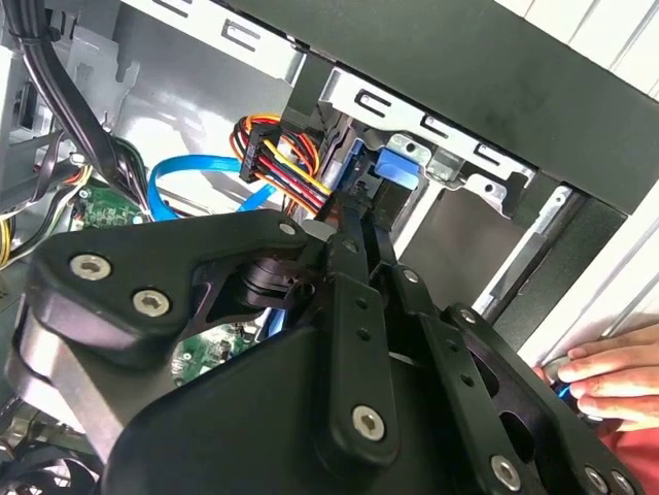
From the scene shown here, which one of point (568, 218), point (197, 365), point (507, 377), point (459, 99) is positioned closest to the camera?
point (507, 377)

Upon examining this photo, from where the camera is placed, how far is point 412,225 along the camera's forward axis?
0.565ft

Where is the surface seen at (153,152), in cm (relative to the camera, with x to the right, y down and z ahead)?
(-13.3, -7.2, 31.1)

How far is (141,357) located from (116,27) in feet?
0.942

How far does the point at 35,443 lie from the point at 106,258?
391 millimetres

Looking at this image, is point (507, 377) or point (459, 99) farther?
point (459, 99)

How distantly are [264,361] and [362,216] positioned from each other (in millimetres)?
92

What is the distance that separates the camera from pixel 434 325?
0.323ft

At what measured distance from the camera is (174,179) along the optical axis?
1.051 ft

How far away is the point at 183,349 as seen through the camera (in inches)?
14.45

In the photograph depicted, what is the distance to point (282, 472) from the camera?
5.7 cm

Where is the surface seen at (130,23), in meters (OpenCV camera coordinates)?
(-0.133, -0.150, 0.272)

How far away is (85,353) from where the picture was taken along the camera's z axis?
0.066m

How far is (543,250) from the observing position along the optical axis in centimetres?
15.9

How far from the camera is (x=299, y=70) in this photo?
0.135 metres

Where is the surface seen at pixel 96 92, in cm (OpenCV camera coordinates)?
(-13.4, -8.9, 23.5)

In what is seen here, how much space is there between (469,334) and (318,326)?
0.048m

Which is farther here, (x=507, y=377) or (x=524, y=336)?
(x=524, y=336)

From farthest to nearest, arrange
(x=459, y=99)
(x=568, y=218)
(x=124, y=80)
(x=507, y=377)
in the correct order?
1. (x=124, y=80)
2. (x=568, y=218)
3. (x=459, y=99)
4. (x=507, y=377)

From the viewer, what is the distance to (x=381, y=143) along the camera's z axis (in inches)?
6.10

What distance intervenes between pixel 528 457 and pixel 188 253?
0.086 metres

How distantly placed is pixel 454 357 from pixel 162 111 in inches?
11.22

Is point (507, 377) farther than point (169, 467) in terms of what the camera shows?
Yes
